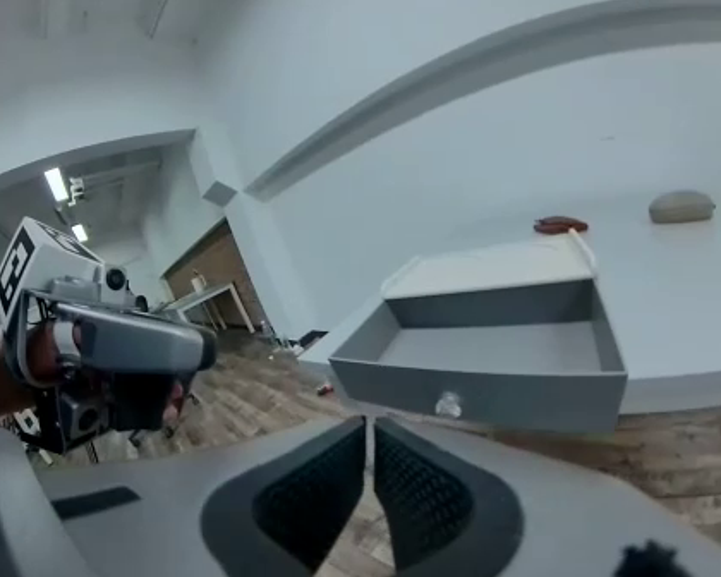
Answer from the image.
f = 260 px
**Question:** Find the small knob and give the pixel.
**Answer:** (x=448, y=404)

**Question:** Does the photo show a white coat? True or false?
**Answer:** False

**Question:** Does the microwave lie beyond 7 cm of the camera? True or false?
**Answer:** Microwave not visible

